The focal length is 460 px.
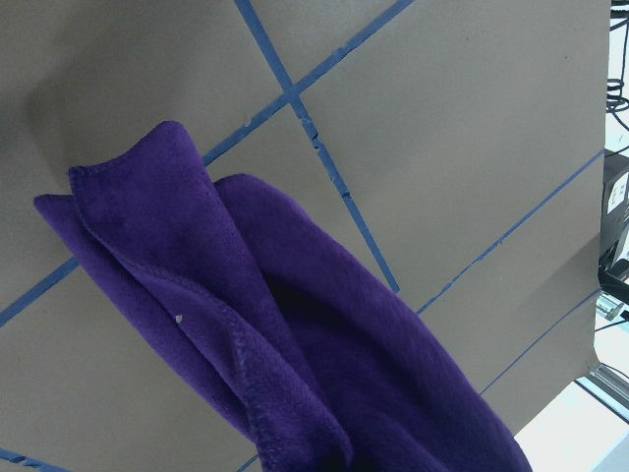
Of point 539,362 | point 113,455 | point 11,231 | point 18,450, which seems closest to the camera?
point 11,231

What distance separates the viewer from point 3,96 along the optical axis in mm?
282

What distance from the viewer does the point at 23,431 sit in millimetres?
409

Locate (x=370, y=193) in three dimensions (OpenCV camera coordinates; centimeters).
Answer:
(5.9, -4.9, 49.0)

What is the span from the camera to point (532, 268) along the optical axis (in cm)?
78.3

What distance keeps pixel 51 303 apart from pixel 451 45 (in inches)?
16.86

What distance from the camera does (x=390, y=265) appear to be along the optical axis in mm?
573

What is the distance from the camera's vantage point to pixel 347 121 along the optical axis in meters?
0.428

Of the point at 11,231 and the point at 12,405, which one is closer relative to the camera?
the point at 11,231

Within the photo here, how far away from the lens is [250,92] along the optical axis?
14.35 inches

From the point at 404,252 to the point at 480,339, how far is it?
34.4 cm

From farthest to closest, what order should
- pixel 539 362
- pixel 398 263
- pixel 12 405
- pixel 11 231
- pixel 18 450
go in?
1. pixel 539 362
2. pixel 398 263
3. pixel 18 450
4. pixel 12 405
5. pixel 11 231

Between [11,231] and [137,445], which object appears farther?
[137,445]

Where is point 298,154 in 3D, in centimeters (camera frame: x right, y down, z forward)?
(-1.5, -7.7, 41.8)

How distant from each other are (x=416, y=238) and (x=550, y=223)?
1.001ft

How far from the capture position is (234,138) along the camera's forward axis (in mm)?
377

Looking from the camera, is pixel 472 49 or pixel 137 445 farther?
pixel 137 445

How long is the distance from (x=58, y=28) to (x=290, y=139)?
0.622ft

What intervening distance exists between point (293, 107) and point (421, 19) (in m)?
0.146

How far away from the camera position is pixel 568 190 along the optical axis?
28.17 inches

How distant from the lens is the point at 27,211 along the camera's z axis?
32.2 centimetres

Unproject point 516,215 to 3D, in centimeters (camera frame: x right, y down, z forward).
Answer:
(29.5, -3.3, 67.0)

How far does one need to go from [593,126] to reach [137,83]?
62.9cm
